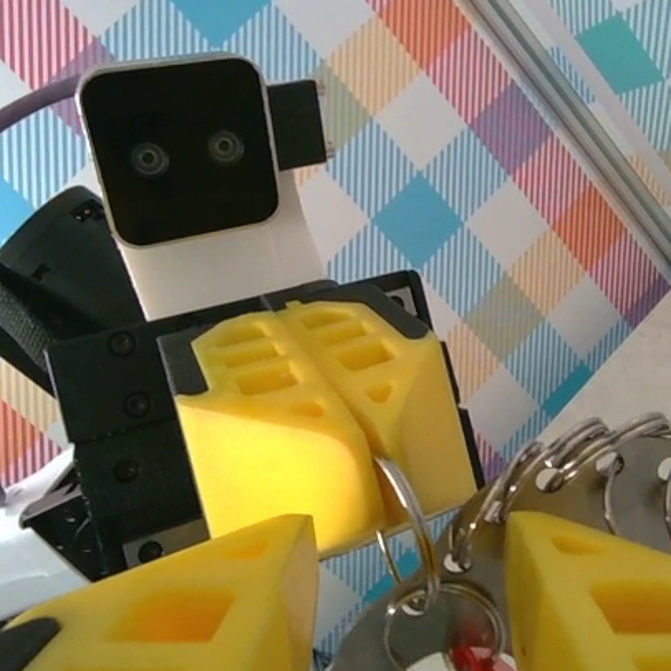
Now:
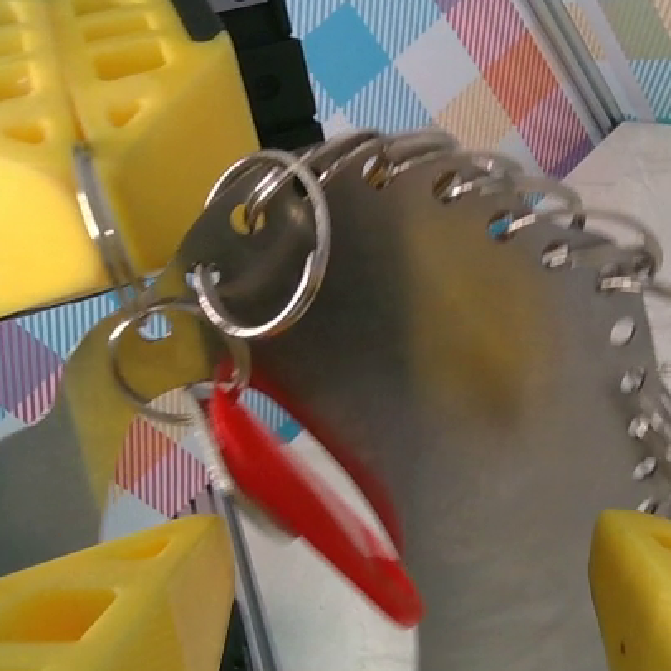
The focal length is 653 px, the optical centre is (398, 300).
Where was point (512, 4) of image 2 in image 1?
[574, 161]
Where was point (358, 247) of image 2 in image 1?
moved
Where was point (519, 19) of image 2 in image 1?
[582, 173]
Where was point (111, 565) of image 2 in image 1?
on the gripper
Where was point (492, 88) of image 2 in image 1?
[562, 239]
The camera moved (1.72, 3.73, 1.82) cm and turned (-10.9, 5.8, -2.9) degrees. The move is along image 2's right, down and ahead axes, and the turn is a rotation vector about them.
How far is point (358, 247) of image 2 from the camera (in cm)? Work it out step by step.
Same point in image 1: it moved, so can't triangulate
Depth by eye ≈ 9.3 cm
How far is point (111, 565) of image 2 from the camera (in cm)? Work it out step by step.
Same point in image 1: it moves with the camera, so can't triangulate
Depth by eye ≈ 7.5 cm
